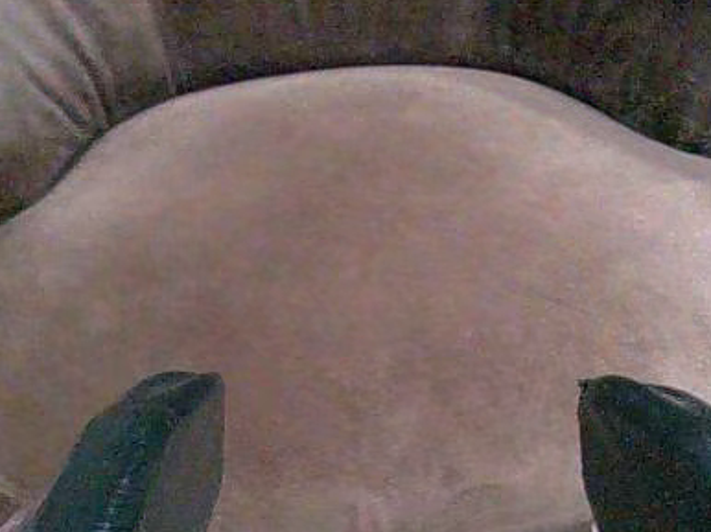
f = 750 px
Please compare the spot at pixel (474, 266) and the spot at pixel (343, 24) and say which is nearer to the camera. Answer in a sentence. Between the spot at pixel (343, 24) and the spot at pixel (474, 266), the nearer to the camera turns out to be the spot at pixel (474, 266).
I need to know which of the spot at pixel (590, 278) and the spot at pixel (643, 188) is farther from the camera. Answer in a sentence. In this photo, of the spot at pixel (590, 278) and the spot at pixel (643, 188), the more distant one is the spot at pixel (643, 188).
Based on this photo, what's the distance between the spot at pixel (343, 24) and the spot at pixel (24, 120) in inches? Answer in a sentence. Measured point to point, the spot at pixel (343, 24) and the spot at pixel (24, 120) are 12.8 in apart.
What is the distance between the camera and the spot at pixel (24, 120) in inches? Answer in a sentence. Along the camera's viewing axis, the spot at pixel (24, 120) is 24.2 in out.
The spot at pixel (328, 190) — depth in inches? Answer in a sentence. The depth of the spot at pixel (328, 190) is 23.7 in.
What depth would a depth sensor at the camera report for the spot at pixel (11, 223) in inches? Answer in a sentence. The camera's distance to the spot at pixel (11, 223) comes out to 24.1 in.
